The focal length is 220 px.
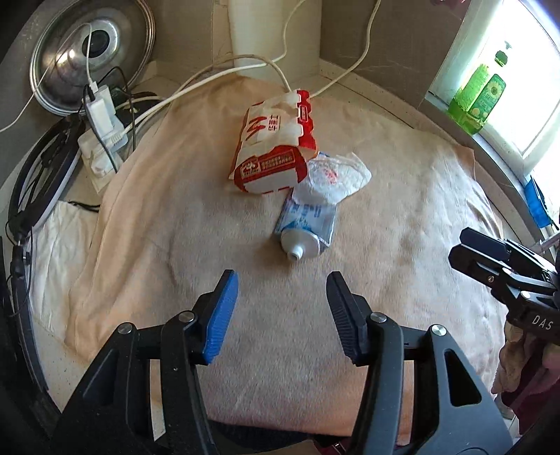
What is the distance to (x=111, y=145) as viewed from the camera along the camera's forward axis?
0.200 meters

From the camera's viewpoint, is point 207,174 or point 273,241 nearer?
point 273,241

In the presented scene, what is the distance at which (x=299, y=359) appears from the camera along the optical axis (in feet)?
0.537

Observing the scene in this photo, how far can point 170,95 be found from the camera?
1.161 ft

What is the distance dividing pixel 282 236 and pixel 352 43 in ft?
1.645

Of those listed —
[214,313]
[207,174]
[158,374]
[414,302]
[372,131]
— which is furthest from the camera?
[372,131]

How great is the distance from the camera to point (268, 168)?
0.219 meters

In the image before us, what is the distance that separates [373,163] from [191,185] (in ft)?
0.854

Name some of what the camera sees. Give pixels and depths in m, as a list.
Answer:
- cloth [403,245]: 0.232 m

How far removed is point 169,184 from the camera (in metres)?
0.230

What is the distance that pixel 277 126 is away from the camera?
24.0 centimetres

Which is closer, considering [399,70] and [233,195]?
[233,195]

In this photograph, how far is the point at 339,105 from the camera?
35.6cm

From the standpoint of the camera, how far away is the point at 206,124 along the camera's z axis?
0.943ft

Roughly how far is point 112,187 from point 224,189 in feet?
0.471

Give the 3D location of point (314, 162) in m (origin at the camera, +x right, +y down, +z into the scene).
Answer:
(0.043, -0.076, 0.268)

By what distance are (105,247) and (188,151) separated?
163 millimetres

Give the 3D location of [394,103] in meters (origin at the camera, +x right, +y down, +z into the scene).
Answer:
(0.275, -0.286, 0.414)
